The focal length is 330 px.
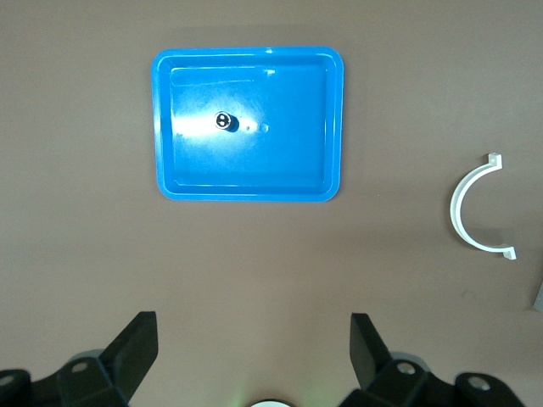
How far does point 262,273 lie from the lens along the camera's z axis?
651 millimetres

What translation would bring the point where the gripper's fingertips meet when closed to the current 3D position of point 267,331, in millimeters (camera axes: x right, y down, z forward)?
(-3, 194, 509)

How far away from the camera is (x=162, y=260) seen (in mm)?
658

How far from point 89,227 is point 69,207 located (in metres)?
0.055

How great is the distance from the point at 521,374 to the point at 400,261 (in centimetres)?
34.8

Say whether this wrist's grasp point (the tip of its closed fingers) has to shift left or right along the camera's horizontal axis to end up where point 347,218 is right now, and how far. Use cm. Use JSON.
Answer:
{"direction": "right", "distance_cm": 14.9}

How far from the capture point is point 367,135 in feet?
1.947

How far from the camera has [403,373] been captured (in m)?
0.102

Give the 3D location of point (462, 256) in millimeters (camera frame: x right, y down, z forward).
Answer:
(361, 94, 625)

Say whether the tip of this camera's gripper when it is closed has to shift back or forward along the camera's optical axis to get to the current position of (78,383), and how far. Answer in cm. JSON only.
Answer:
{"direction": "back", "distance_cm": 6.8}

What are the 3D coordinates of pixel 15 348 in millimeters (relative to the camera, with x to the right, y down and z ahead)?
(-563, 309, 712)

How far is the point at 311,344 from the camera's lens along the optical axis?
26.53 inches

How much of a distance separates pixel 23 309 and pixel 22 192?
9.99 inches

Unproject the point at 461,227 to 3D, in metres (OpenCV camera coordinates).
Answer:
(0.339, 0.037, 0.593)

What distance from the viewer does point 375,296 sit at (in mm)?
648

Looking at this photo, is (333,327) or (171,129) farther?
(333,327)

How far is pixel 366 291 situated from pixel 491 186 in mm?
301

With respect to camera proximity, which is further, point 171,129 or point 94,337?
point 94,337

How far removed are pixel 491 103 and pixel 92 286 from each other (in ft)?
2.753

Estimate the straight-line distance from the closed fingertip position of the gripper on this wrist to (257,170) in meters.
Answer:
0.469

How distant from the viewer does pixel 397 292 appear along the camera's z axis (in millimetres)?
644

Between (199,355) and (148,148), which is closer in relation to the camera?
(148,148)

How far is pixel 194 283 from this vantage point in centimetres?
66.3

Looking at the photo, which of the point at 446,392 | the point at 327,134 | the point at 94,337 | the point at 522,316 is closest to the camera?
the point at 446,392

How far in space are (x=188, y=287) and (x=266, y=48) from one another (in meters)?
0.473

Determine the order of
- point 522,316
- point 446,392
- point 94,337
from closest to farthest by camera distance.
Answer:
point 446,392
point 522,316
point 94,337

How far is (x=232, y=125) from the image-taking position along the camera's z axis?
0.577 metres
